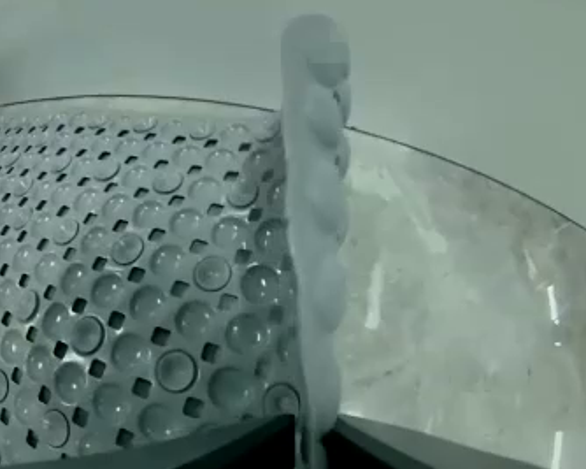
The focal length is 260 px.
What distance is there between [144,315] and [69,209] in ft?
0.341

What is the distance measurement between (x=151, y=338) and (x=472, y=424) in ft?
0.593

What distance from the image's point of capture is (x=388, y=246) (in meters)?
0.160

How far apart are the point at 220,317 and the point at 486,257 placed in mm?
182

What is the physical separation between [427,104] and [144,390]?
0.259 m

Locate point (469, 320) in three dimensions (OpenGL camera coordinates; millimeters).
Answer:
(109, -49, -138)

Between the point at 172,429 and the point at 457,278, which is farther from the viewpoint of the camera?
the point at 457,278

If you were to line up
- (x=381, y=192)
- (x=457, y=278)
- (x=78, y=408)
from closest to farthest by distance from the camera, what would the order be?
(x=78, y=408) < (x=457, y=278) < (x=381, y=192)

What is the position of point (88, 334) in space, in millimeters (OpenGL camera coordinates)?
(-111, -49, -116)

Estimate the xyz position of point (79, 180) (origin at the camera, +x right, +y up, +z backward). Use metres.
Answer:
(-0.157, 0.046, -0.171)

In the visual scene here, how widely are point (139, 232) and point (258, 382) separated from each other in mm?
111

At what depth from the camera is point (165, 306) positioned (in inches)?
5.05

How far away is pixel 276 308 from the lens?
0.132m

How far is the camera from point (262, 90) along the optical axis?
215mm

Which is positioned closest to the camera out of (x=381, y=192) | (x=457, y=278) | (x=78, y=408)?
(x=78, y=408)

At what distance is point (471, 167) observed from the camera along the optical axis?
8.29 inches

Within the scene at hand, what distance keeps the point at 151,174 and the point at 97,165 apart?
5.1cm

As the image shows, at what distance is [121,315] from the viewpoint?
0.124 meters

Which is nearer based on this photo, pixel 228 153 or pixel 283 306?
pixel 283 306

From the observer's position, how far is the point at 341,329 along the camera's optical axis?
0.129 m

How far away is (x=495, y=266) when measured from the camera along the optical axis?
0.160m

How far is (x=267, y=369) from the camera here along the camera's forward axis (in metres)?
0.116
